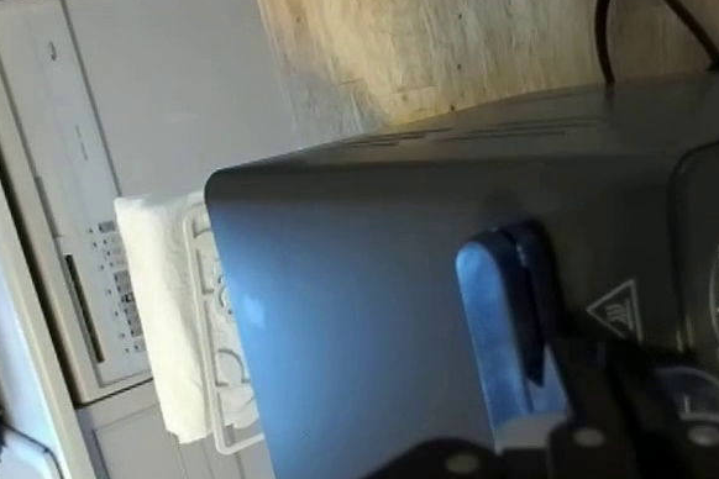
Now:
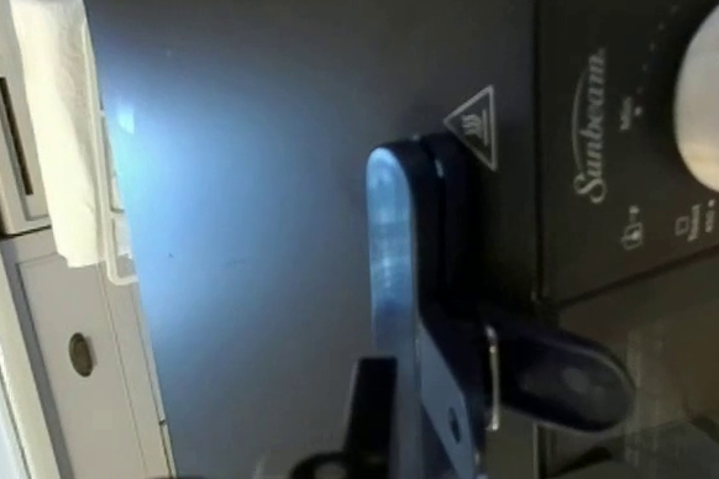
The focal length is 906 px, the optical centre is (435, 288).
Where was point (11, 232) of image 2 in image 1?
[86, 400]
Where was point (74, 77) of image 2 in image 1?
[178, 268]
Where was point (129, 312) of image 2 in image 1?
[203, 465]
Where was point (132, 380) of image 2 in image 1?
out of view
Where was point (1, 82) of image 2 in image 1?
[69, 259]
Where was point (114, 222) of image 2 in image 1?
[219, 395]
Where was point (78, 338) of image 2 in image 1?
out of view
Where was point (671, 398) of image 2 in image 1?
out of view
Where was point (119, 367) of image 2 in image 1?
out of view
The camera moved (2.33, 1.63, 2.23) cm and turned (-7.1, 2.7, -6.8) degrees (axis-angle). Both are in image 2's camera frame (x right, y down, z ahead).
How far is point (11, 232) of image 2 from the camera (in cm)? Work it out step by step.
Match in image 1: (86, 400)
Lens distortion: small
Without the rotation = (86, 400) rotated by (7.1, -2.7, 6.8) degrees = (34, 243)
Disparity in x = 34 - 11 = 23 px
Pixels from centre = 34 - 435 = -401 px
Depth = (focal length * move right - pixels from centre * move ahead) / disparity = (906 * 2.33 - (-401) * 2.23) / 23 = (2110.98 - (-894.23)) / 23 = 3005.21 / 23 = 130.7 cm
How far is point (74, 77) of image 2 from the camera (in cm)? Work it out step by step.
Match in image 1: (178, 268)
Lens distortion: small
Without the rotation = (178, 268) rotated by (7.1, -2.7, 6.8) degrees = (139, 120)
Disparity in x = 139 - 74 = 65 px
Pixels from centre = 139 - 435 = -296 px
Depth = (focal length * move right - pixels from centre * move ahead) / disparity = (906 * 2.33 - (-296) * 2.23) / 65 = (2110.98 - (-660.08)) / 65 = 2771.06 / 65 = 42.6 cm
